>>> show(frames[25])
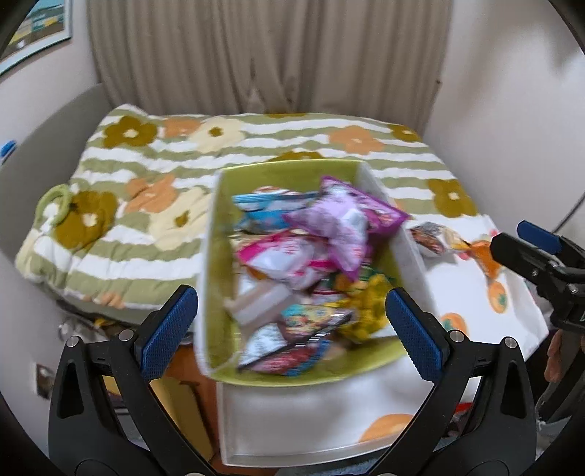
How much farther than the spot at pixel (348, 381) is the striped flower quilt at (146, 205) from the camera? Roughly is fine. About 417 mm further away.
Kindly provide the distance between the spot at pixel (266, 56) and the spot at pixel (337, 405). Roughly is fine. approx 1346 mm
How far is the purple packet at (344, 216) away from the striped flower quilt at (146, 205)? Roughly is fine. Somewhere around 710 mm.
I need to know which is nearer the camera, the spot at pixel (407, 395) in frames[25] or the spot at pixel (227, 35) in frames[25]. The spot at pixel (407, 395) in frames[25], I think.
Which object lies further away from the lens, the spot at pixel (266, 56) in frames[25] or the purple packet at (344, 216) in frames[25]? It's the spot at pixel (266, 56) in frames[25].
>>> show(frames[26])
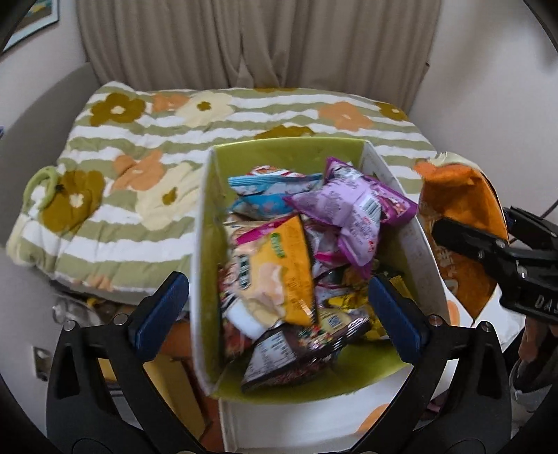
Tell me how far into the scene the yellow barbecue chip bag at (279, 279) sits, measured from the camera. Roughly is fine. 159 mm.
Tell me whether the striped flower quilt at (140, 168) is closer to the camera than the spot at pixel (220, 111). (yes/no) yes
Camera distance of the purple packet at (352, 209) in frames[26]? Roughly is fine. It's 203 mm away.
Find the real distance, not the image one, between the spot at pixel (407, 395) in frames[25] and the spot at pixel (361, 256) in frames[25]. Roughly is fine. Straight line: 239 mm.
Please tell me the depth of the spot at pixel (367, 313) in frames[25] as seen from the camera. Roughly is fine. 221 mm or so.
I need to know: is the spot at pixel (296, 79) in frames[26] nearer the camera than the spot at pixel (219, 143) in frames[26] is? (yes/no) no
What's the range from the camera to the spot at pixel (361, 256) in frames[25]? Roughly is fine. Maybe 244 mm.
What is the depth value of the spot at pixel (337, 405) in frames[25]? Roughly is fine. It's roughly 229 mm from the lens.
